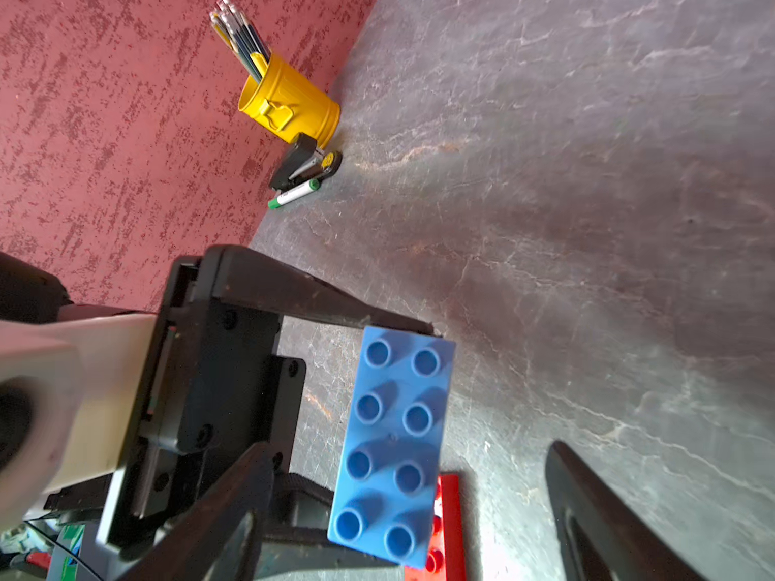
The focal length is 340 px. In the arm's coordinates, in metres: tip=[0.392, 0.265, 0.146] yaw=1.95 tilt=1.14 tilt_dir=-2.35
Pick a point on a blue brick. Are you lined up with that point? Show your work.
Blue brick: at (396, 434)
Where the gripper would land if lowered vertically: (433, 466)
Offset right in the picture ≈ -0.010 m
Offset up in the picture ≈ 0.008 m
Picture right, in the arm's axes = (cos(yaw), sin(yaw)) = (cos(1.95), sin(1.95)) = (-0.370, 0.929)
Picture up, in the arm's axes = (-sin(yaw), cos(yaw)) = (-0.929, -0.370)
Move = offset right × picture right + offset up × picture up = -0.010 × (-0.370, 0.929) + 0.008 × (-0.929, -0.370) = (-0.004, -0.012) m
Goal = tip + move = (0.392, 0.265) + (-0.004, -0.012) = (0.388, 0.253) m
Distance to move = √((-0.004)² + (-0.012)²) = 0.013 m
Lined up (within 0.02 m)? 0.013 < 0.02, so yes
